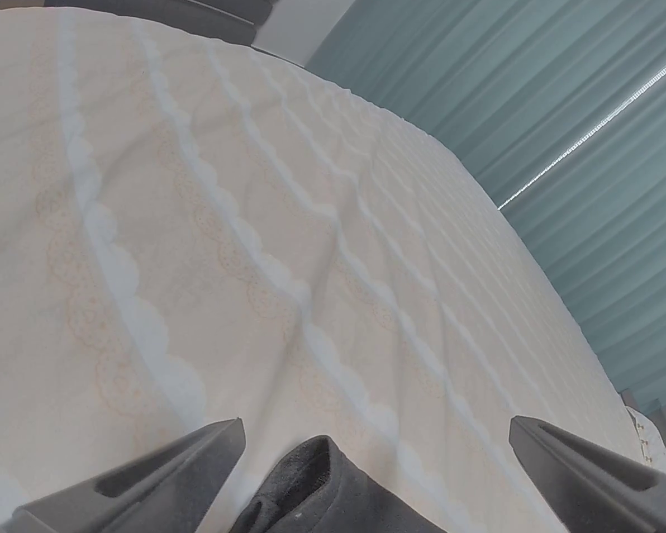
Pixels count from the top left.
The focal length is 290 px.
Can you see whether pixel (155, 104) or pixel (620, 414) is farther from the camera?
pixel (620, 414)

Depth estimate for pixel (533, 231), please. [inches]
~49.5 in

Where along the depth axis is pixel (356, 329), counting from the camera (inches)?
~7.2 in

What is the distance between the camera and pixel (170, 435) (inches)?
~3.6 in

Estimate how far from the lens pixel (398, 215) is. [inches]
~13.0 in

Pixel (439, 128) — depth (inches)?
~56.9 in

